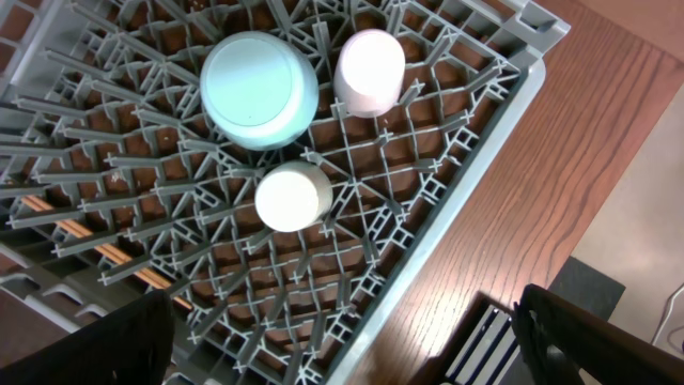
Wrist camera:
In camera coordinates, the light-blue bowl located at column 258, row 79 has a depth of 31.9 cm.
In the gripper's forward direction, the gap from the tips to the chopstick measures 27.1 cm.
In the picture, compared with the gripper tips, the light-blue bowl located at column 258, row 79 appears higher.
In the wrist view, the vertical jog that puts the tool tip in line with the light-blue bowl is 3.2 cm up.
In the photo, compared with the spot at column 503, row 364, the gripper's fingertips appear higher.
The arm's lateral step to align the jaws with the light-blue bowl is 7.6 cm to the left.
